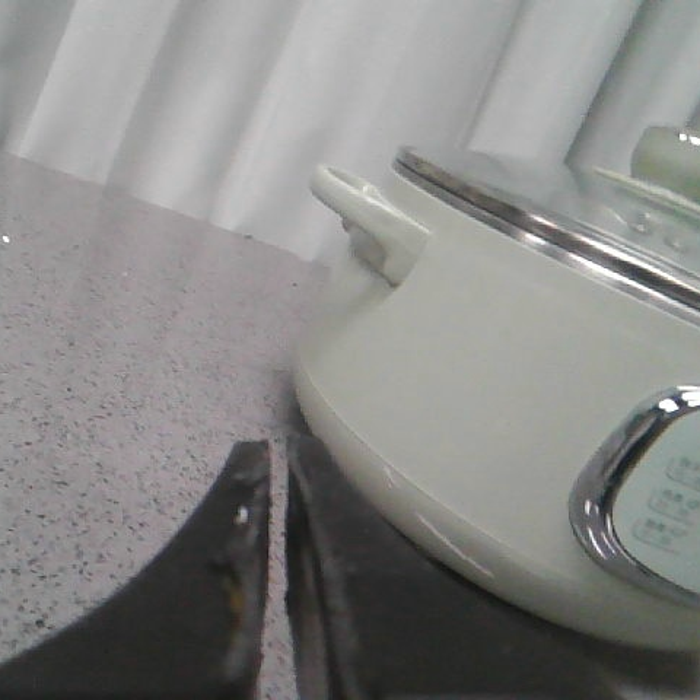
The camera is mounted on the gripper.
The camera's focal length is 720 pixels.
Counting everything to the gripper's right as seen by the camera, is the knob one of the things counted?
Yes.

Taking the gripper as zero, is the knob's sideways error toward the camera's right or left?
Right.

